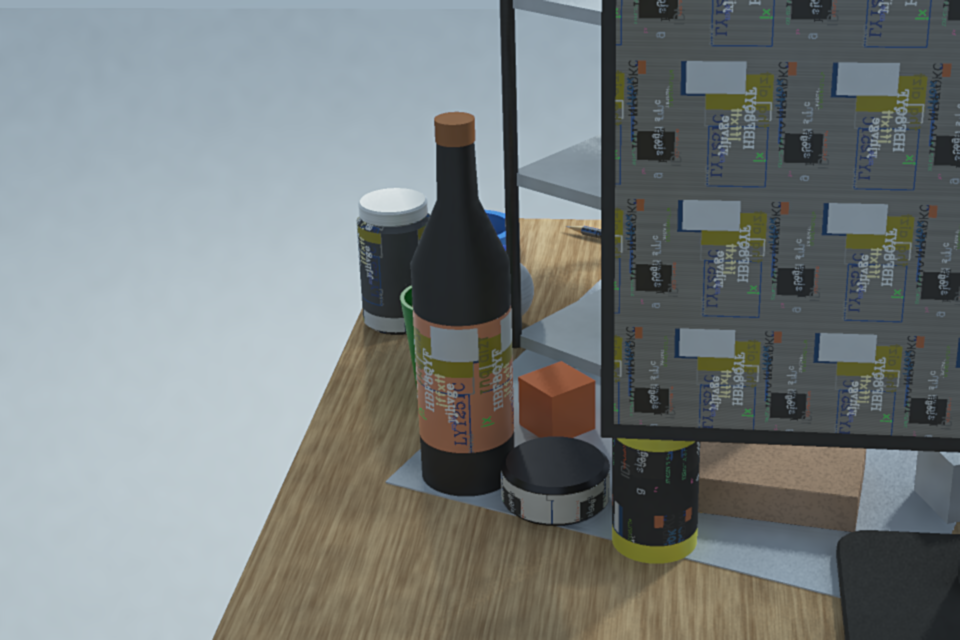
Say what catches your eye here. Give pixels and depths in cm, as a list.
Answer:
- can (555, 481): 122.3 cm
- bottle (462, 326): 120.9 cm

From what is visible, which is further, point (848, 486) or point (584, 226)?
point (584, 226)

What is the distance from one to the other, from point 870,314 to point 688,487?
8.26 inches

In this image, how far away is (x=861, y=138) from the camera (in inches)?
38.46

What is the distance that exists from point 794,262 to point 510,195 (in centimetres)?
46.2

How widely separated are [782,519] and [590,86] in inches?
156.57

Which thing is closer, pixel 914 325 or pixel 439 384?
pixel 914 325

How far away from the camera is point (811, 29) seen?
37.49 inches

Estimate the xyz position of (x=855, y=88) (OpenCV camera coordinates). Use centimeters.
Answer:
(22.5, -13.9, 96.4)

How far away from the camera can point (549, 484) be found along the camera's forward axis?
48.02 inches

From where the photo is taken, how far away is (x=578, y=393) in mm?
1338

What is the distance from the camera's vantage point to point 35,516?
114.29 inches

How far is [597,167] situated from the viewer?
1.440m

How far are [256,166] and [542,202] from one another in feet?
2.829

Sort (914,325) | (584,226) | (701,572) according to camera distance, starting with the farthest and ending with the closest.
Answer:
(584,226) → (701,572) → (914,325)

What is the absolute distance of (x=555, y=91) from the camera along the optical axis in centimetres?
506.1

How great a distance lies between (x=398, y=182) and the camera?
14.360 ft

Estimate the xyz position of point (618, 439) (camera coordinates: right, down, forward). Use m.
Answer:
(0.100, 0.086, 1.157)
